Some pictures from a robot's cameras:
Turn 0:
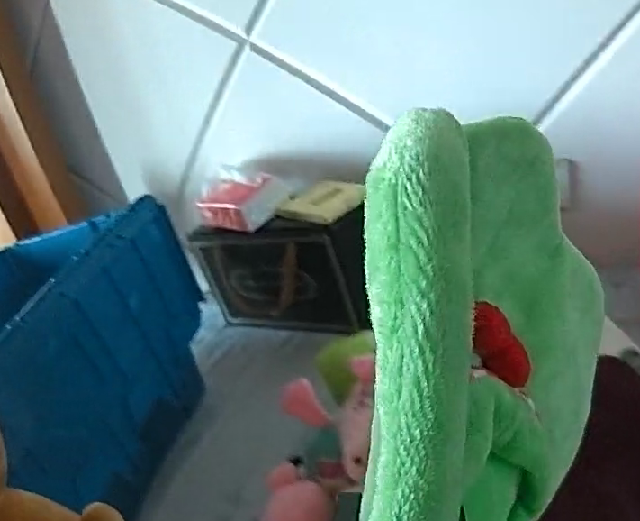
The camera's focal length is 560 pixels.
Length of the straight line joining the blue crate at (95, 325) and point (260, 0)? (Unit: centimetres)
About 44.8cm, straight-line.

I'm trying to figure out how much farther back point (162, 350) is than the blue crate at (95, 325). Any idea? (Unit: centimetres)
Point (162, 350) is 9.8cm farther back.

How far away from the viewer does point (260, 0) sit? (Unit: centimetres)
Roughly 66.7cm from the viewpoint.

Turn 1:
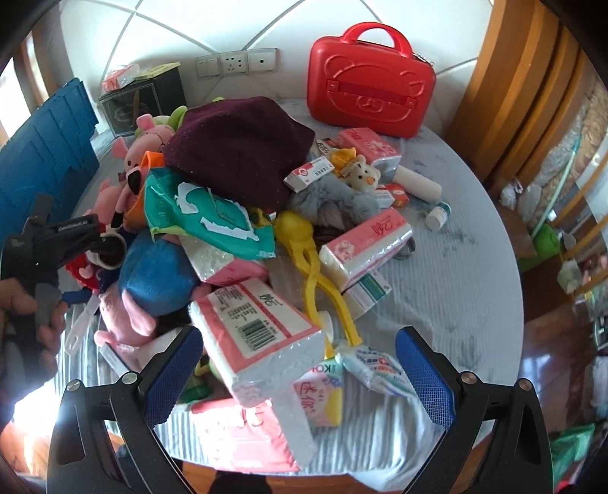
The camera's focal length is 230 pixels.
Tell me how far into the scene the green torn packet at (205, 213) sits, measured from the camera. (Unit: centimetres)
It's 18.6cm away.

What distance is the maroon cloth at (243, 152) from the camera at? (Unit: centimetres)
Its depth is about 22.0cm.

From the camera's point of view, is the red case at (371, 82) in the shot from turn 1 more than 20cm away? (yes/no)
Yes.

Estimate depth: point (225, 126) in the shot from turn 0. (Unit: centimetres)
That's 78.5cm.

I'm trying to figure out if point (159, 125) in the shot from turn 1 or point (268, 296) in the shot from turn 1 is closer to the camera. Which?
Point (268, 296) in the shot from turn 1, by the look of it.

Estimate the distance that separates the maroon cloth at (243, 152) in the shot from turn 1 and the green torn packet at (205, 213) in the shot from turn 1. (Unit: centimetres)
They're about 8.1cm apart.

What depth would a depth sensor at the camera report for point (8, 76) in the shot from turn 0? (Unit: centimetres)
Around 71.7cm.

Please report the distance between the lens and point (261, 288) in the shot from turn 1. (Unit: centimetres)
Somewhere near 21.7cm.

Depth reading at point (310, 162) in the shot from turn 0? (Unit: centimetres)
That's 77.3cm.

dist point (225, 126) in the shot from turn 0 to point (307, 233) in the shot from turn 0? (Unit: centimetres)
Roughly 23.3cm.

